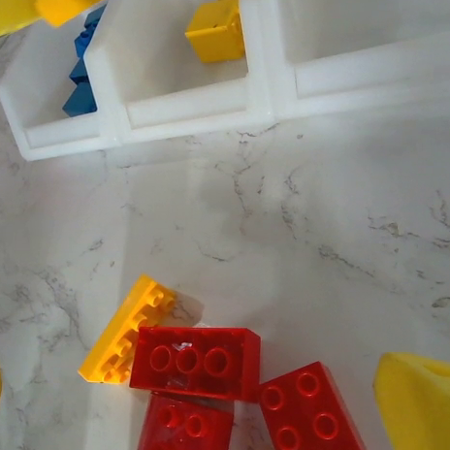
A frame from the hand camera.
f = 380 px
If the yellow lego seen at (149, 302) were dragged vertically to the bottom of the photo, would the bottom-left quarter contain it?
yes
Which side of the photo, top or bottom, should a crop start from so that the yellow lego seen at (149, 302) disappears before the yellow brick seen at (214, 35)?
bottom
Viewed upside down, would the yellow brick seen at (214, 35) look lower in the photo than the longer red lego seen at (211, 363)?
yes
Of two statements, 'the yellow lego seen at (149, 302) is left of the centre' and 'the yellow lego seen at (149, 302) is right of the centre', which is false, the second or the first?
the second
